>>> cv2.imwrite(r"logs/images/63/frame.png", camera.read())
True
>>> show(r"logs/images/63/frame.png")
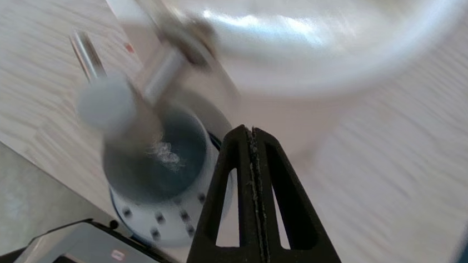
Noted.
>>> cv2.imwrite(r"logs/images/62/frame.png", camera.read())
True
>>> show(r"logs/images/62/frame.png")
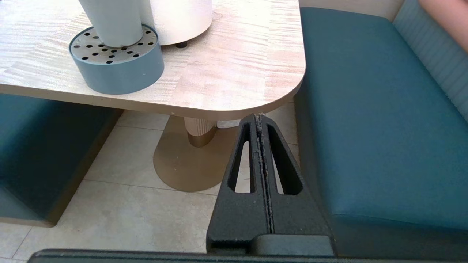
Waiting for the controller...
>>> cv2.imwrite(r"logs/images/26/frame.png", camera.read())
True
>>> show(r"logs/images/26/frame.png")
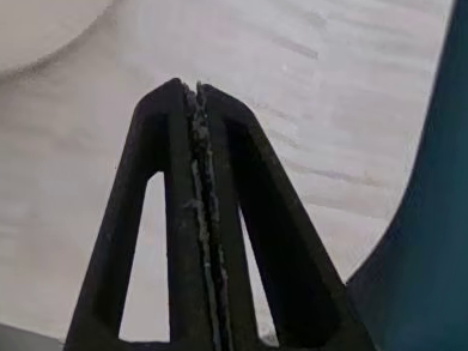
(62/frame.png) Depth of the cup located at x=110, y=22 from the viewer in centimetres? 30.3
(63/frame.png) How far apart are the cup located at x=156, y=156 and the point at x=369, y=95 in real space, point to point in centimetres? 28.5
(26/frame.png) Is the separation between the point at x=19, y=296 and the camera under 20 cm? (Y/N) N
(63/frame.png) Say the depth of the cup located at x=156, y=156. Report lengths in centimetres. 23.8
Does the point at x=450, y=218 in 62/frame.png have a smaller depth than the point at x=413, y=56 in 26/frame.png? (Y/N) N
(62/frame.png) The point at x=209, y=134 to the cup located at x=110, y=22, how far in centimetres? 87.9
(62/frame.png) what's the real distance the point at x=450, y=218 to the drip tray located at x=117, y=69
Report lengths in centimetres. 77.8
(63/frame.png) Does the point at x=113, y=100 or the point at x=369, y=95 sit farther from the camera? point at x=369, y=95
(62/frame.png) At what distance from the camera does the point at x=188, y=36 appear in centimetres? 40.9
